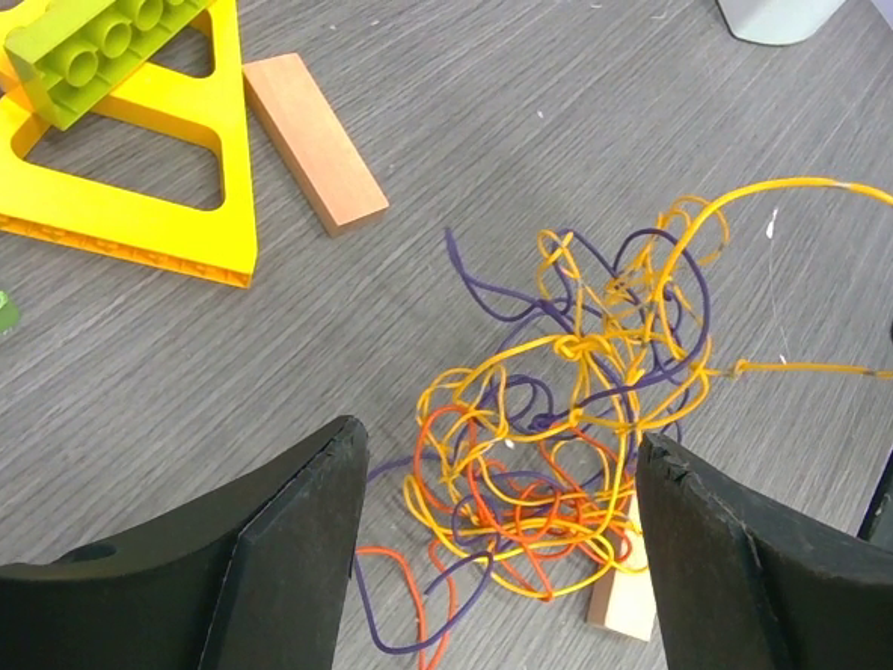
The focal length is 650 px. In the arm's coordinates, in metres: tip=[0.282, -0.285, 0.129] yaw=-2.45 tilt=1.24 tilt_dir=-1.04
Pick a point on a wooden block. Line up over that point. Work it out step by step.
Wooden block: at (284, 94)
Where the gripper would land: (372, 501)
Gap right in the picture ≈ -0.052 m
Gap up in the picture ≈ 0.157 m
Picture right, in the arm's axes = (cos(yaw), sin(yaw)) = (cos(-2.45), sin(-2.45)) = (-0.770, -0.638)
Picture up, in the arm's axes = (-sin(yaw), cos(yaw)) = (0.638, -0.770)
Move = gap right * picture right + gap up * picture up = -0.052 * (-0.770, -0.638) + 0.157 * (0.638, -0.770) = (0.140, -0.088) m
Goal = tip + move = (0.282, -0.285) + (0.140, -0.088) = (0.422, -0.373) m
Distance to move = sqrt(0.140^2 + (-0.088)^2) = 0.165 m
Already lined up (within 0.02 m)? 0.165 >= 0.02, so no
